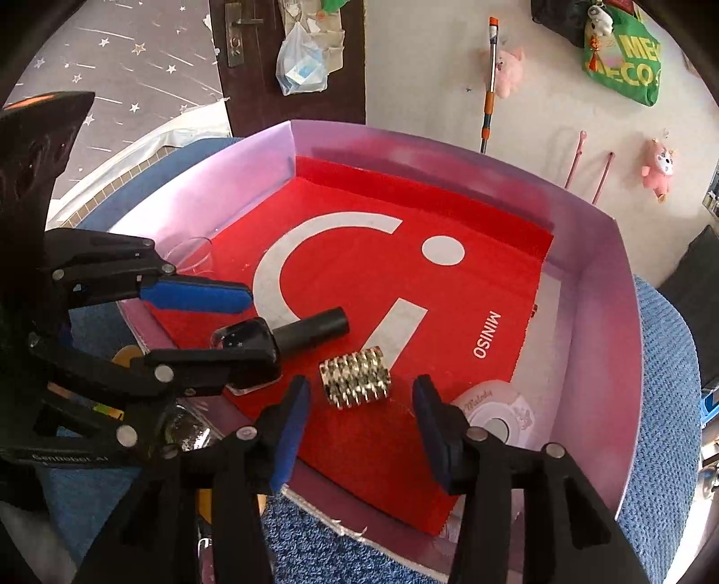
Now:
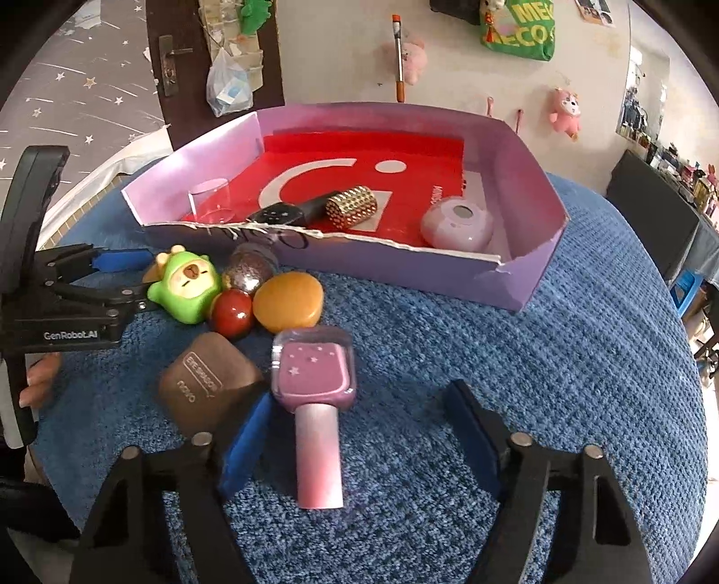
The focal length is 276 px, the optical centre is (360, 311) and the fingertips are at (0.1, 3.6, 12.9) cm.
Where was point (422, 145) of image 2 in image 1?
[494, 222]
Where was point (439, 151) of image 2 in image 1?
[515, 238]
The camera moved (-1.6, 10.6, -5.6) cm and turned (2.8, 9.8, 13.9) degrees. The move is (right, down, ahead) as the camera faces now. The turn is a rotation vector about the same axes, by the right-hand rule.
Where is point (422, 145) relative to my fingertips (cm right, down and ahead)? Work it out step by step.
Same point in image 1: (494, 222)
Lens distortion: too large to triangulate
Estimated depth ~ 25.9 cm
Right of the camera ~ 6.9 cm
Down from the camera ~ -18.3 cm
Offset = (right, down, depth) - fingertips = (6.9, -18.3, 25.9) - (0.1, 3.6, 12.9) = (6.8, -21.9, 13.0) cm
Between the fingers? no
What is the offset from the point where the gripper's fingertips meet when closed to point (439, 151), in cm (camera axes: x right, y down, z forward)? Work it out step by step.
Same point in image 1: (515, 238)
Lens distortion: too large to triangulate
Estimated depth ~ 25.8 cm
Right of the camera ~ 8.7 cm
Down from the camera ~ -17.6 cm
Offset = (right, down, depth) - fingertips = (8.7, -17.6, 25.8) - (0.1, 3.6, 12.9) = (8.6, -21.2, 12.9) cm
Between the fingers? no
